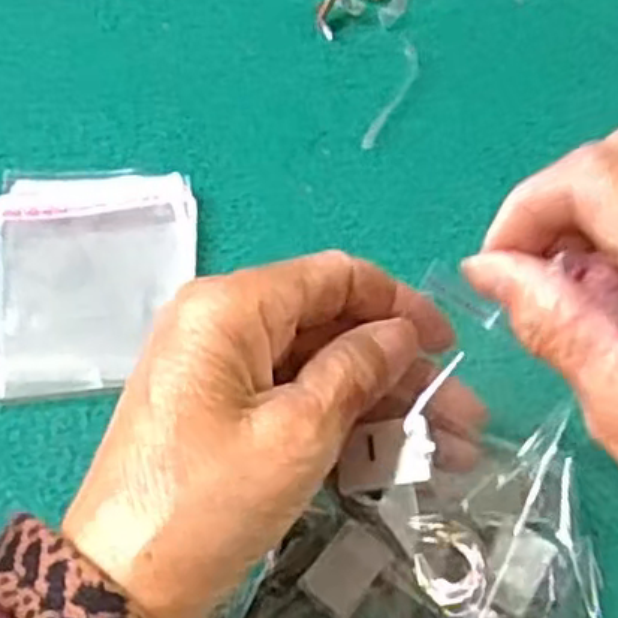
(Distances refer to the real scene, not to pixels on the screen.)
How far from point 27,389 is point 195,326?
0.398 ft

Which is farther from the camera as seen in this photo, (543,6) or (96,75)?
(543,6)

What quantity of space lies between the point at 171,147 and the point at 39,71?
0.07m

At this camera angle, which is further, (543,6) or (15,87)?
(543,6)

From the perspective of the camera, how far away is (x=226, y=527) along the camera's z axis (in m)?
0.22

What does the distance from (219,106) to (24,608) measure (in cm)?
25.4

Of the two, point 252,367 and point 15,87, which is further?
point 15,87

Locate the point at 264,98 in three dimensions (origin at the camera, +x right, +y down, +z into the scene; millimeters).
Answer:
(-19, -91, 421)

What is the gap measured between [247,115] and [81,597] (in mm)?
249

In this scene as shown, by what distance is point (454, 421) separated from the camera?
28.9 cm

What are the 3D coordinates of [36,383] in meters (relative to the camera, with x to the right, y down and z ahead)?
(-0.095, 0.026, 0.336)

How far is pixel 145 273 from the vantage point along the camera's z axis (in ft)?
1.19

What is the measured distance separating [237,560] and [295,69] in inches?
10.38

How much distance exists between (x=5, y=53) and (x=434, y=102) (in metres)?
0.19

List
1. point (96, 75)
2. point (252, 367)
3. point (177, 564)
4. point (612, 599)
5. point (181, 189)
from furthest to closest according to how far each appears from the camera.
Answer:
point (96, 75), point (181, 189), point (612, 599), point (252, 367), point (177, 564)

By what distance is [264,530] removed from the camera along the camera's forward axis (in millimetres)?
229

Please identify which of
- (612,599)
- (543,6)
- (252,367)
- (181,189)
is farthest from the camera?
(543,6)

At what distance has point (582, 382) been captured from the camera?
24.3cm

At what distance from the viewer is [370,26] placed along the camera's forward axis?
0.45 metres

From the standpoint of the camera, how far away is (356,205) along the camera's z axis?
0.39 meters

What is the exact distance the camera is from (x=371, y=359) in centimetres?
26.0

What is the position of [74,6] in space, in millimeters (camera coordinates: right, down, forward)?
(-107, -138, 446)

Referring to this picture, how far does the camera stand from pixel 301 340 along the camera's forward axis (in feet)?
0.88
